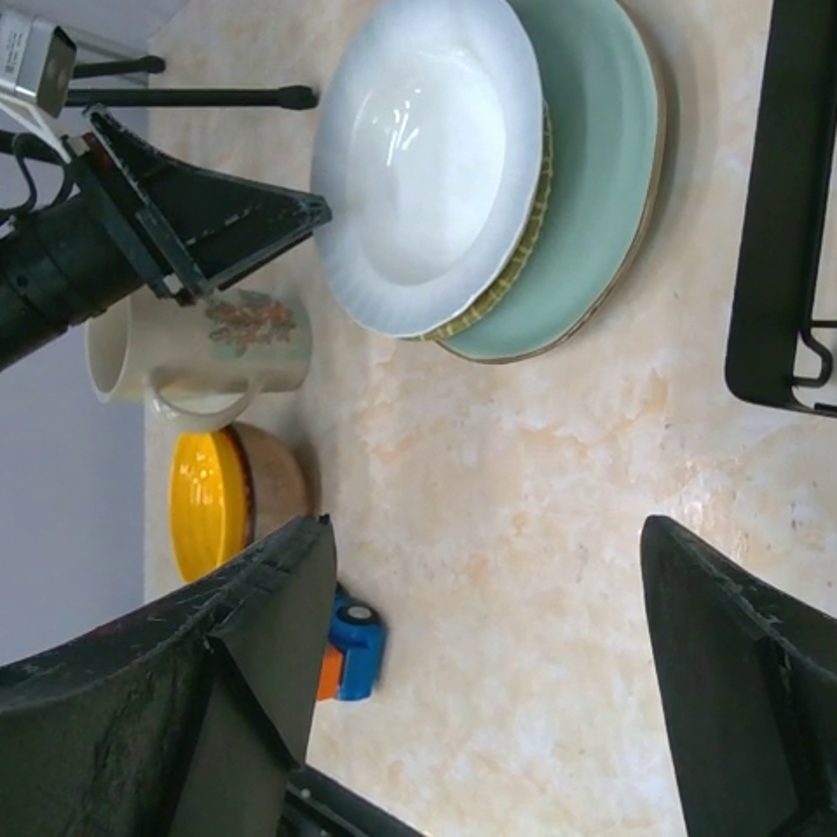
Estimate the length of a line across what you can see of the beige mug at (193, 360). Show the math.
Physical size ≈ 15.5 cm
Endpoints: (88, 360), (309, 360)
Size in pixels = 309 - 88 = 221 px
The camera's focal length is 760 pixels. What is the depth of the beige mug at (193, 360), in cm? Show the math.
Distance from the camera = focal length × physical size / size in pixels = 760 × 15.5 / 221 = 53.3 cm
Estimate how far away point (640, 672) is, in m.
0.364
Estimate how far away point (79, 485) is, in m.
0.847
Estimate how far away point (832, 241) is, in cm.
30.0
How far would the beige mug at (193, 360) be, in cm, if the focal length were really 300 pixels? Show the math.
Distance from the camera = focal length × physical size / size in pixels = 300 × 15.5 / 221 = 21.0 cm
